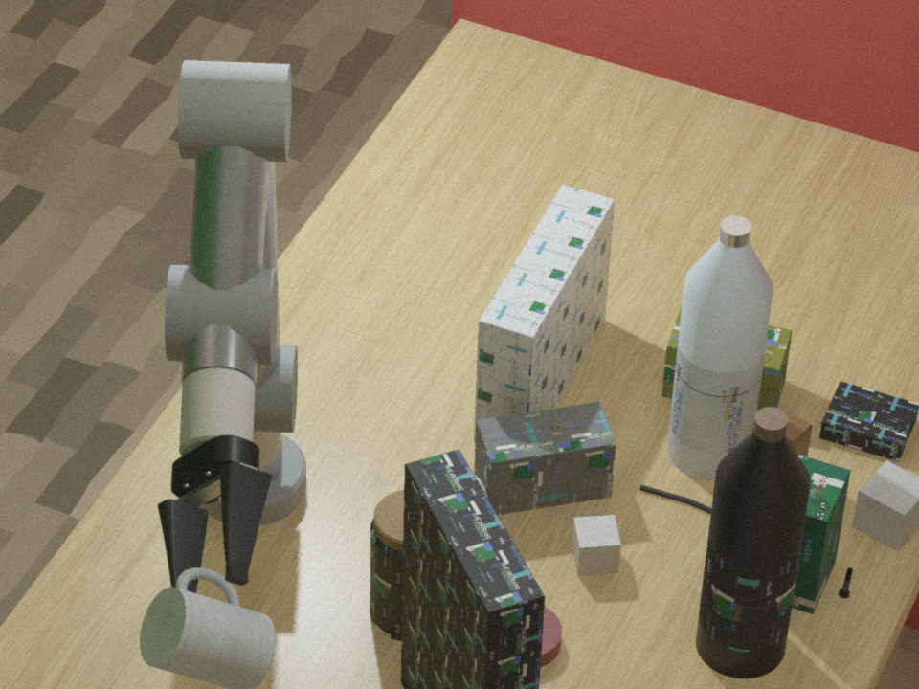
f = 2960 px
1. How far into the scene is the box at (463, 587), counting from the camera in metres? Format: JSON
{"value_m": 2.57}
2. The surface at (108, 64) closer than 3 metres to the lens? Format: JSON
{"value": false}
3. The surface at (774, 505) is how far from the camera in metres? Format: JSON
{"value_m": 2.70}
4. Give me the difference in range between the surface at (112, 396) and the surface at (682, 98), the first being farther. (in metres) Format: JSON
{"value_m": 0.73}
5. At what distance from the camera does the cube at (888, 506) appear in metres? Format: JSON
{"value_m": 2.96}
